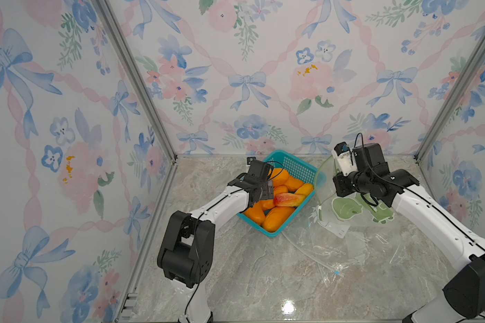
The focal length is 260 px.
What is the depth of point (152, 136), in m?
1.10
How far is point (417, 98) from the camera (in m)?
1.04
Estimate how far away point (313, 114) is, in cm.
109.2
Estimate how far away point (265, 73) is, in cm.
96.1
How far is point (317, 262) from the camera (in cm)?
89.6
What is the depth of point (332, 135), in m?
1.19
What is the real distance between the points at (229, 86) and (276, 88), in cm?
18.2
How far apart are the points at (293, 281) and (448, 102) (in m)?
0.91
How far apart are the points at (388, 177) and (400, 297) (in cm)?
48.6
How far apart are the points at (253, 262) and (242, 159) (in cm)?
50.5
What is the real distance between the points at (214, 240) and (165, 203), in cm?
66.2
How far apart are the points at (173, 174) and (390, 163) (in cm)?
101.0
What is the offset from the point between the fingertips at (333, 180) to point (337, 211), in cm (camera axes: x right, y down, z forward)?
2.2, 10.6, 3.4
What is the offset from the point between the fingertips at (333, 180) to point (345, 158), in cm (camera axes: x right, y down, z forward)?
1.5, -6.1, -10.0
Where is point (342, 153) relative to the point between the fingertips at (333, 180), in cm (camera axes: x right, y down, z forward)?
0.3, -7.5, -11.2
